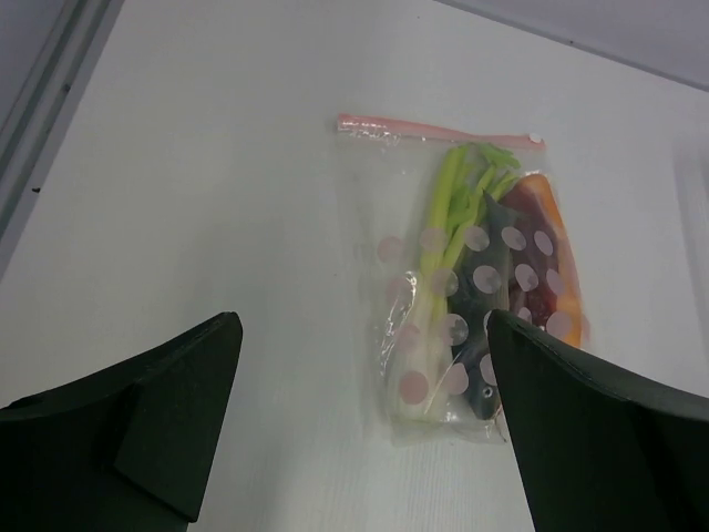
What depth would a depth sensor at the camera report for the spot at (311, 227)? -> 422 millimeters
If I'm looking through this camera, how far away is the zip strip seen at (433, 131)? -> 492 millimeters
How far is the spot at (162, 131) from where the picture was taken? -> 418 millimeters
The spot at (368, 292) closer than 1000 millimeters to the lens? Yes or no? -> Yes
Estimate depth: the spot at (464, 136). -> 501 millimeters
How far away from the viewer does the spot at (502, 198) sit? -> 454 millimeters
Where along the depth axis is the spot at (181, 42), counting from the camera? -> 454 millimeters
Please give distance of the spot at (502, 198) from the zip strip seen at (433, 131). -> 112 millimeters
